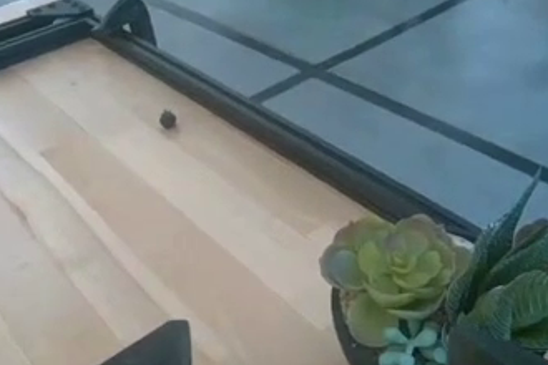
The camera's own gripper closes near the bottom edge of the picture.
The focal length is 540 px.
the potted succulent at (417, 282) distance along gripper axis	4.9 in
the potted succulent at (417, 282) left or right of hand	right
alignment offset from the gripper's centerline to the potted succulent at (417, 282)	2.1 in to the right and 1.4 in down
